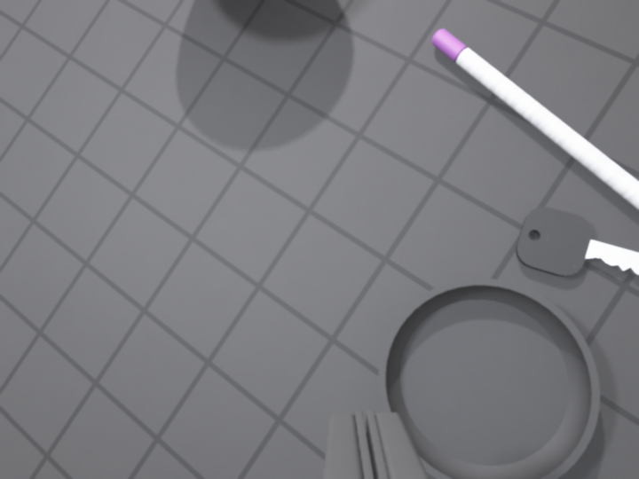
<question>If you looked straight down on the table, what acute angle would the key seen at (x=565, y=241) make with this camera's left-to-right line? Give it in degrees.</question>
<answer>20</answer>
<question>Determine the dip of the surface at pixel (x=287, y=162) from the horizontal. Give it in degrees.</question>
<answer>0</answer>
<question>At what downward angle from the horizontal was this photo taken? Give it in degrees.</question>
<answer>74</answer>
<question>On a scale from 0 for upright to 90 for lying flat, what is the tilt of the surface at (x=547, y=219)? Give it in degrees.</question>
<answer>90</answer>
